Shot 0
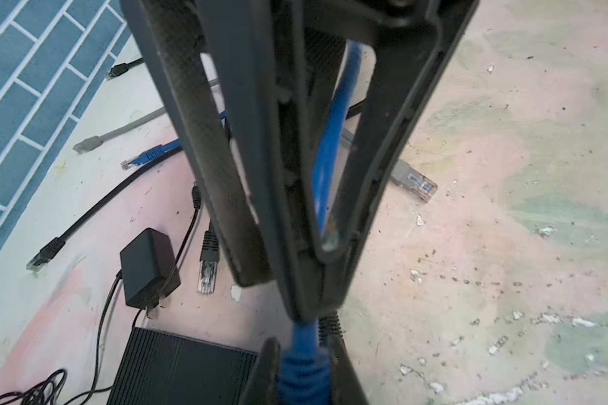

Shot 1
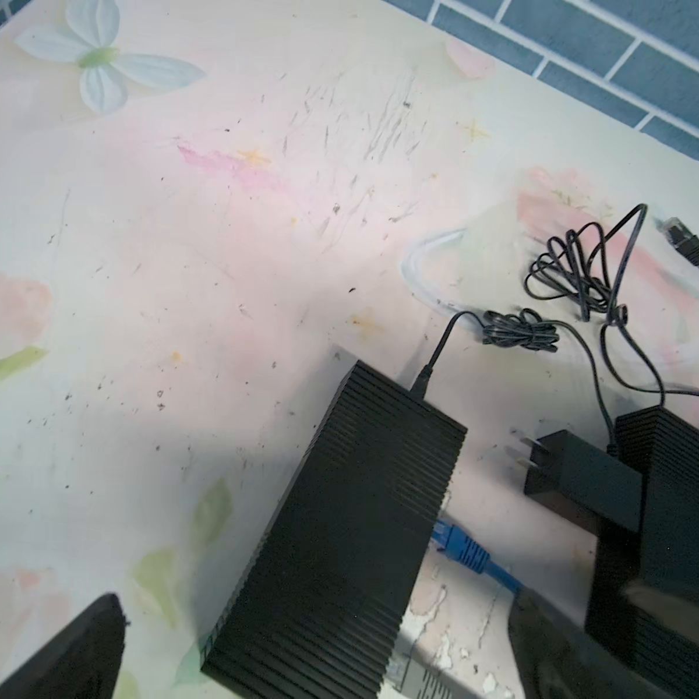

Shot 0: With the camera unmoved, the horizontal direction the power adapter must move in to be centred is right.
